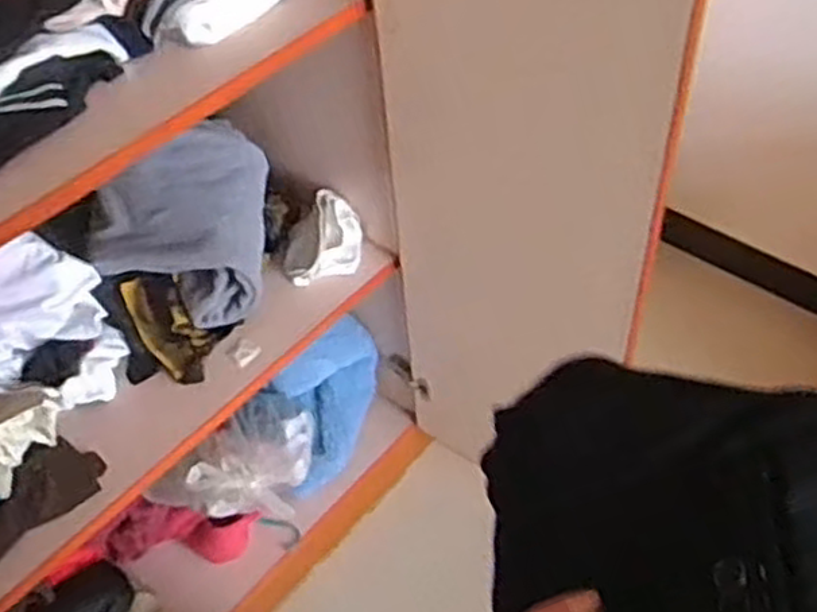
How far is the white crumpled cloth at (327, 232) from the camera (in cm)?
139.4
